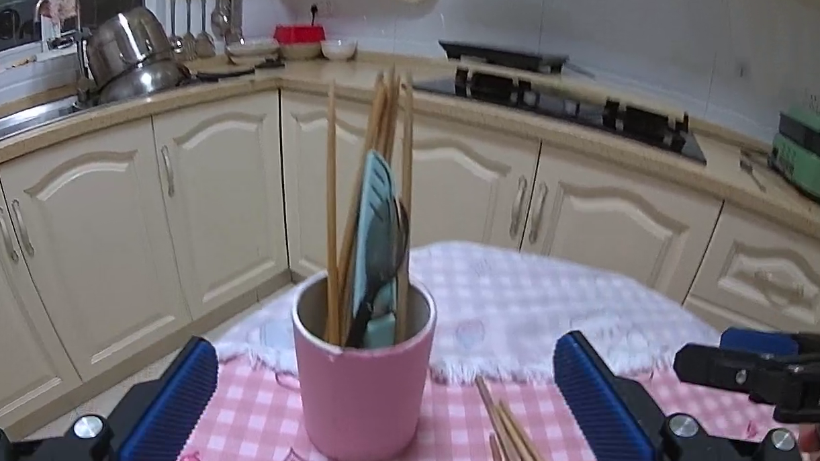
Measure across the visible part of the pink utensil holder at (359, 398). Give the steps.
Actual size ≈ 7.1 cm
Opposite edges: (297, 365), (426, 377)
Size in pixels = √((426 − 297)² + (377 − 365)²) = 130 px
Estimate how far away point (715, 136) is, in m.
0.930
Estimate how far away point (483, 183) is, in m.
0.903
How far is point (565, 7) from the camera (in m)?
1.107
